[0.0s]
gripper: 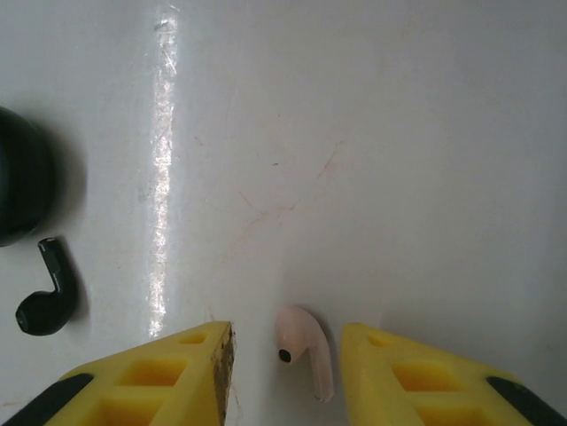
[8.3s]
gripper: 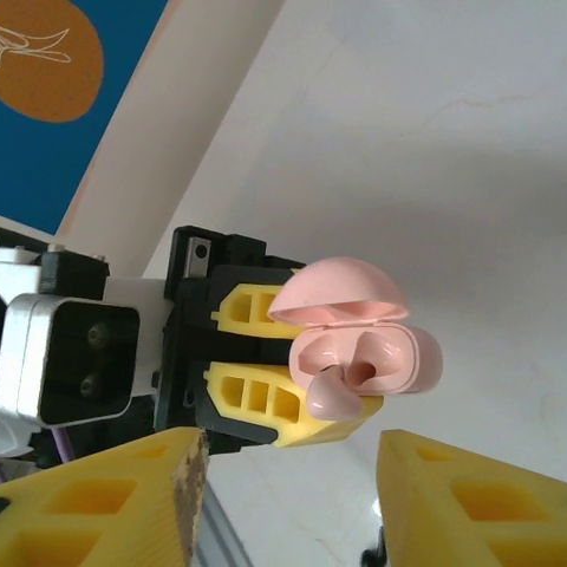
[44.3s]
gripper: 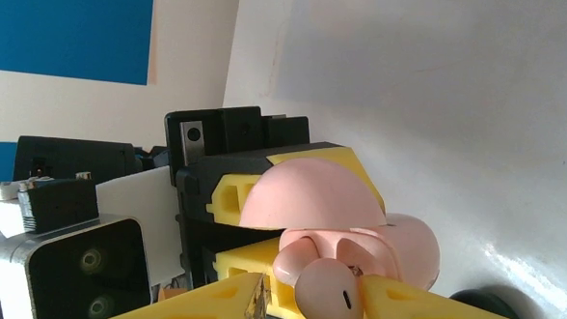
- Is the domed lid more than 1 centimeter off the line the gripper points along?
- Yep
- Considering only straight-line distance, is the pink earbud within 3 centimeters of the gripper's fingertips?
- Yep
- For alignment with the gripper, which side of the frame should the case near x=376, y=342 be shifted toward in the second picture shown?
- Left
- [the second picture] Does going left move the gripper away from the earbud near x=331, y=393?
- Yep
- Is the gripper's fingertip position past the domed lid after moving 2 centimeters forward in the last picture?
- Yep
